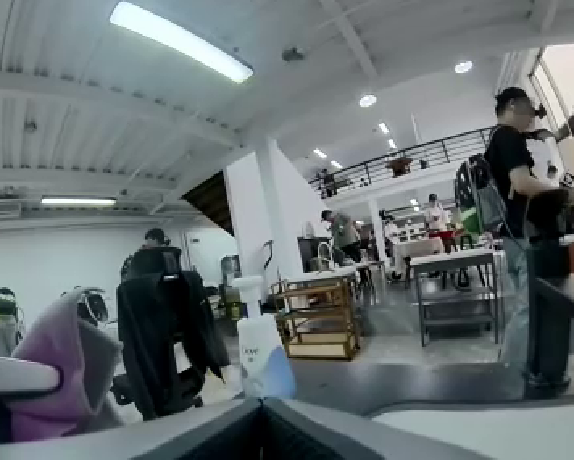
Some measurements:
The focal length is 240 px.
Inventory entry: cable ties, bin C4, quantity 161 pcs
Can you tell how far the cloth at <92, 370> is from the camera? 0.5 ft.
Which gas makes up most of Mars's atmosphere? Carbon dioxide
what depth is the dispenser at <258, 347> at 0.8 ft.
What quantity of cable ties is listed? 161 pcs
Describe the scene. This is a wide, tilted view of a bright, white-walled workspace with a railed upper level. Several people are standing or working around tables, and a white bottle, a black chair and a purple cloth are near the camera. Long lights and round lights are on the ceiling.
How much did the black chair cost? I can't tell the chair's price from a photo.
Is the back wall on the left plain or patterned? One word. Plain
Estimate the camera's range to pixel <442, 417>. 0.6 ft.
